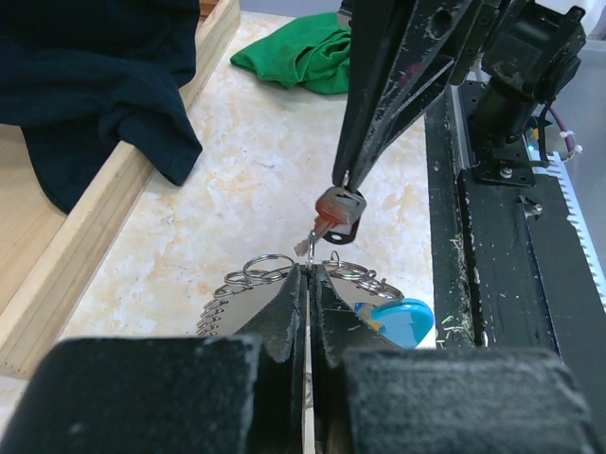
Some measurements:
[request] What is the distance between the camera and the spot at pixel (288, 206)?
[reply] about 0.389 m
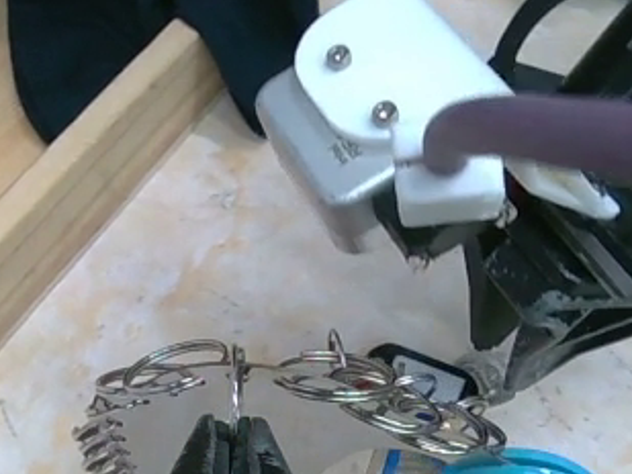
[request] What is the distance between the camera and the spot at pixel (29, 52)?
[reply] about 0.426 m
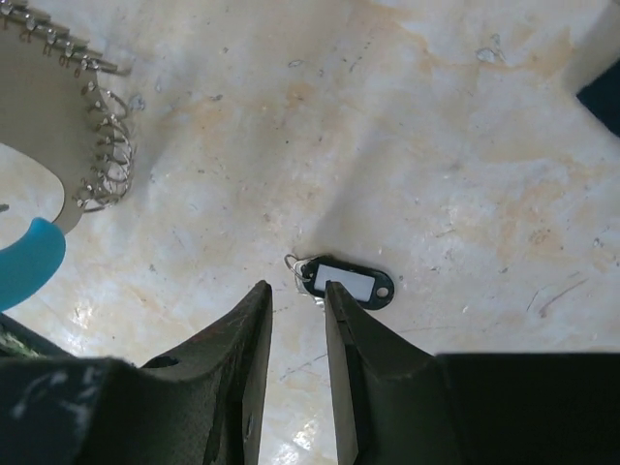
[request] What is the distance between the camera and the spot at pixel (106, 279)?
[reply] about 0.223 m
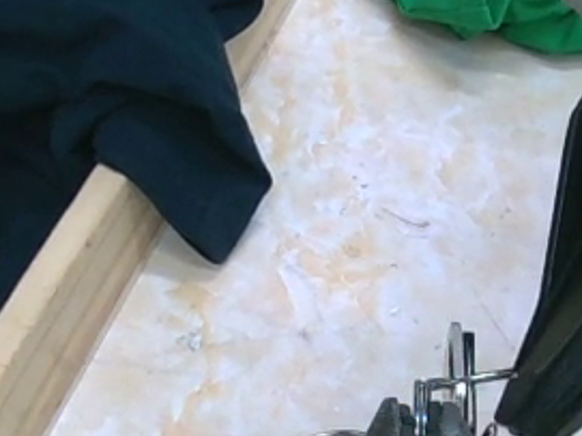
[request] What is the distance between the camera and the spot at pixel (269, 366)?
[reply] about 0.376 m
